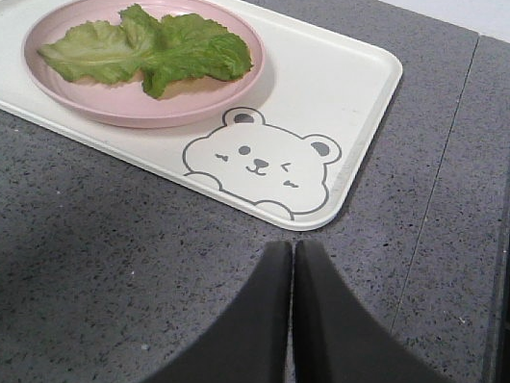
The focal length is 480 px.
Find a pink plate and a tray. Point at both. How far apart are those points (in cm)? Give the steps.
Pink plate: at (190, 100), depth: about 40.2 cm
Tray: at (279, 157), depth: about 37.7 cm
Gap across the image: about 8.9 cm
Depth gap = 40.2 - 37.7 = 2.5 cm
Total distance = sqrt(gap across the image^2 + depth gap^2) = sqrt(8.9^2 + 2.5^2) = 9.2 cm
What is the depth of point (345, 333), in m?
0.077
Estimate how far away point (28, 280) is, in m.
0.274
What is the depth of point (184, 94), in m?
0.405
